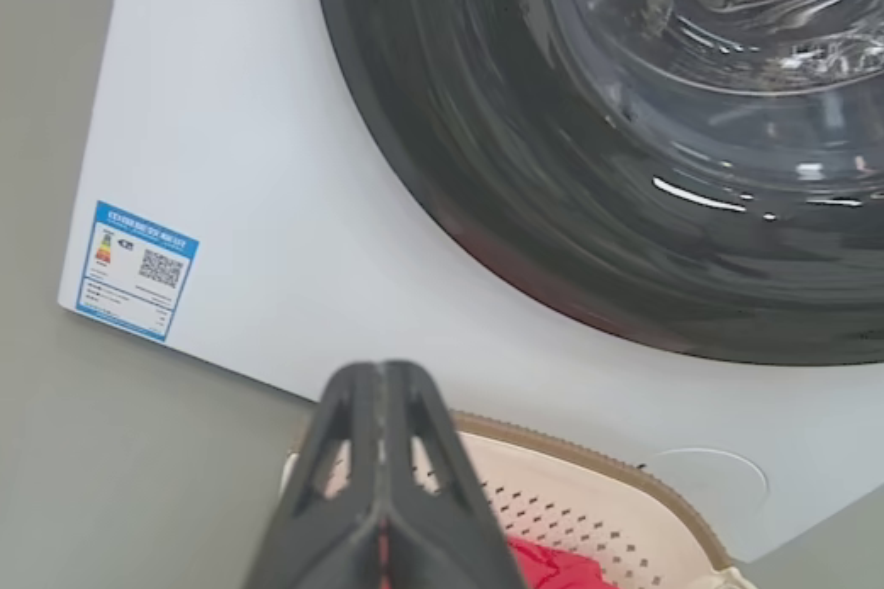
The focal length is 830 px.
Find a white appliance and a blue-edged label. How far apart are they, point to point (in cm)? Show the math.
White appliance: at (263, 257), depth ≈ 54.1 cm
Blue-edged label: at (134, 274), depth ≈ 56.9 cm
Gap in the image plane ≈ 9.3 cm
Depth gap = 56.9 − 54.1 = 2.8 cm
Distance = √(gap in the image plane² + depth gap²) = √(9.3² + 2.8²) = 9.7 cm
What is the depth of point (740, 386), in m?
0.558
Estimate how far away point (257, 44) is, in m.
0.439
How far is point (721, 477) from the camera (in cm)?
63.0
